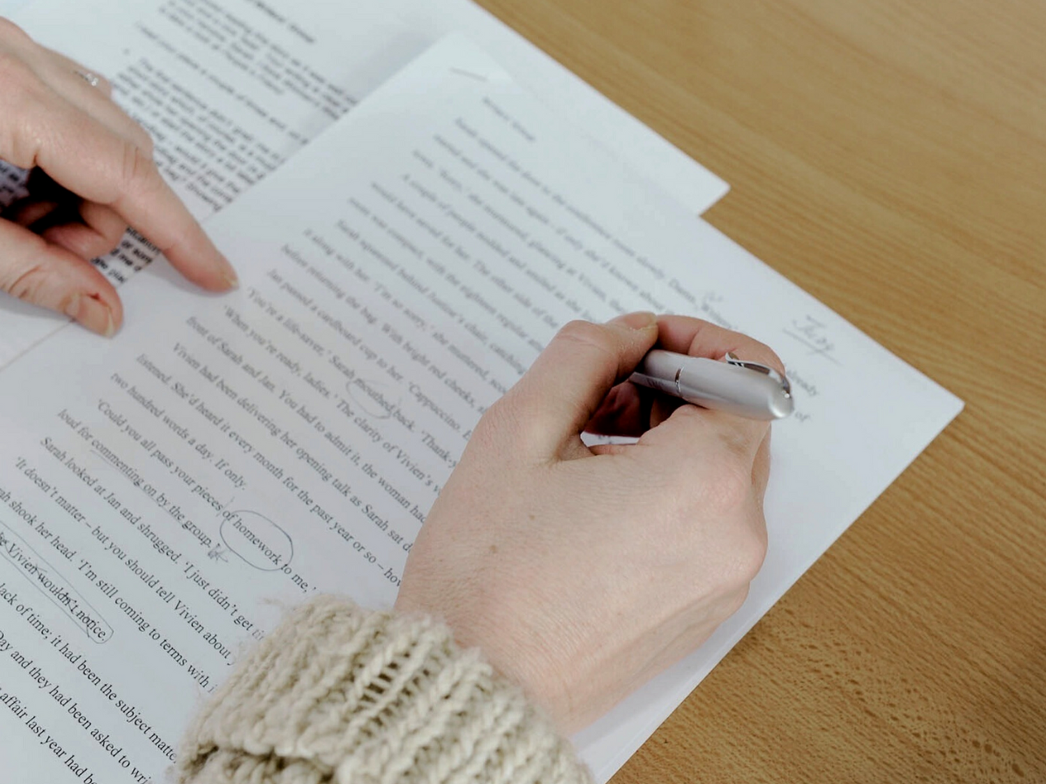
The silver ballpoint pen seen at (x=719, y=384) sits 40.7 centimeters from the camera.
Of the point at (x=461, y=310) and the point at (x=906, y=15), the one with the larger depth is the point at (x=906, y=15).
From the viewpoint of this photo, the point at (x=40, y=481) is 47.7 centimeters away.
The distance between the lens and the point at (x=257, y=339) is 51.3 centimeters.
